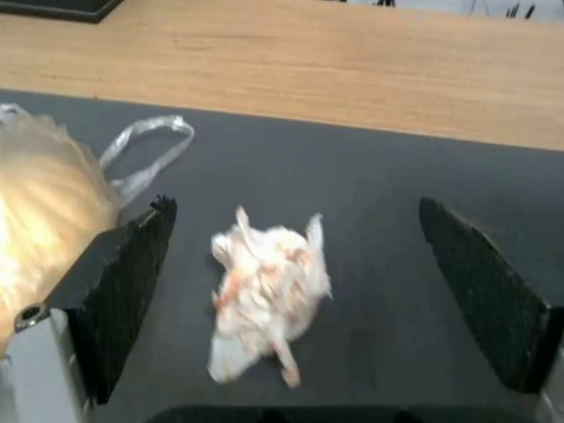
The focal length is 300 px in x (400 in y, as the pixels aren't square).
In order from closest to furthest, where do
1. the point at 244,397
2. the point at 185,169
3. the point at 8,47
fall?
1. the point at 244,397
2. the point at 185,169
3. the point at 8,47

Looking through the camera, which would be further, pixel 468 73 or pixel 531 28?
pixel 531 28

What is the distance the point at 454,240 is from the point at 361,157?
0.413 feet

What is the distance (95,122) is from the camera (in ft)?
0.771

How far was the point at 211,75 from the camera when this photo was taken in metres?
0.285

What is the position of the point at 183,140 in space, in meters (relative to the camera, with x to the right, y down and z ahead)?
(-0.075, -0.040, 0.228)

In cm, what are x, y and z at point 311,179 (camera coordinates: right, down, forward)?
(2.0, -1.7, 21.1)

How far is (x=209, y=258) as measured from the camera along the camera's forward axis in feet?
0.560

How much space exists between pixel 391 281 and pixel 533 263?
8.8 cm

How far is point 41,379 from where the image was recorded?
0.199 feet

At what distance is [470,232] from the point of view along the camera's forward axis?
3.86 inches

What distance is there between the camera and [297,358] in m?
0.143

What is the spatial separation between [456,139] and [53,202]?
0.269m

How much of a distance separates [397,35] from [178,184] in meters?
0.293

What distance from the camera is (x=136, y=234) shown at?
0.315 ft

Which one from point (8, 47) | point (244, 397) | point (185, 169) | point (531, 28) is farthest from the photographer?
point (531, 28)

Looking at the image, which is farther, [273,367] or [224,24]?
[224,24]

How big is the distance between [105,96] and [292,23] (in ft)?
0.710

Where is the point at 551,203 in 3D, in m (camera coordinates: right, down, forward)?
(0.184, -0.004, 0.209)

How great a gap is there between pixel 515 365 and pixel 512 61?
35.1cm

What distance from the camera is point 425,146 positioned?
0.238 m

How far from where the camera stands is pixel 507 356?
0.083 metres
